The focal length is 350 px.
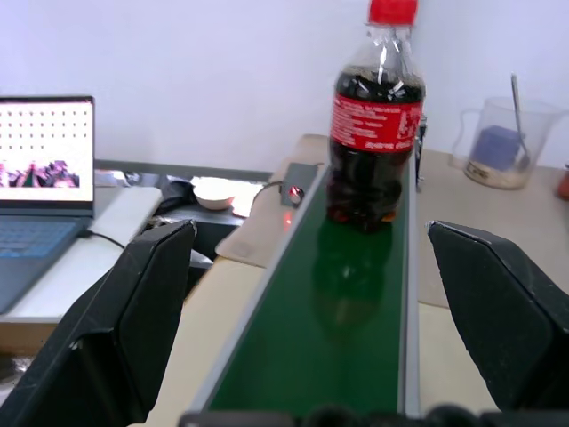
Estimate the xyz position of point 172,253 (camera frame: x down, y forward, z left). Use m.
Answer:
(0.010, 0.085, 0.027)

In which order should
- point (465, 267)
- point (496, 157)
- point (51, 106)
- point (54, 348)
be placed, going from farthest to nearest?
point (51, 106) → point (496, 157) → point (465, 267) → point (54, 348)

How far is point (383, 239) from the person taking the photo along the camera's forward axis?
26.4cm

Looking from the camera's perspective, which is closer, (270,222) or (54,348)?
(54,348)

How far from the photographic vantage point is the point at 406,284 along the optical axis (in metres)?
0.217

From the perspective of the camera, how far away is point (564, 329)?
0.060 meters

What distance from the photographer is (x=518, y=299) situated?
68 mm

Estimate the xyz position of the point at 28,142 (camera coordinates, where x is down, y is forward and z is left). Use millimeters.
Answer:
(-139, 675, 494)

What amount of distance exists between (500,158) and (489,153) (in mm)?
18

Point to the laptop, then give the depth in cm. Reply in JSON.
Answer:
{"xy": [44, 177], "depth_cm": 68.3}

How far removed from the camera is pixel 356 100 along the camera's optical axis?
23.5 cm

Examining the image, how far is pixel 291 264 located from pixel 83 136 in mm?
614

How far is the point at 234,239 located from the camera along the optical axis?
36.7 centimetres

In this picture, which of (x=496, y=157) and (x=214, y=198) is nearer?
(x=496, y=157)

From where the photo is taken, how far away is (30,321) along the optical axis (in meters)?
0.474

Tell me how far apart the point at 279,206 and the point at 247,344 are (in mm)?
278

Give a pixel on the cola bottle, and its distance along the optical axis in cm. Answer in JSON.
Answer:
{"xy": [372, 133], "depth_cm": 24.0}

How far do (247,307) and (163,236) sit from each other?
4.82 inches

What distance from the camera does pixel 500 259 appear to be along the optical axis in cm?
7.4
